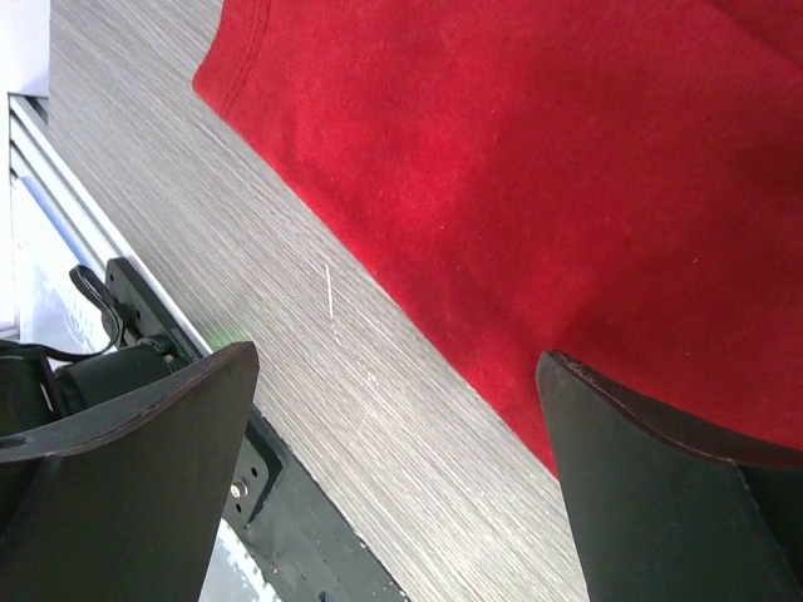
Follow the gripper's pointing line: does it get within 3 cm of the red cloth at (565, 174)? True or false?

false

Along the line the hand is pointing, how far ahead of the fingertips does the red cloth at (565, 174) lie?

3.8 cm

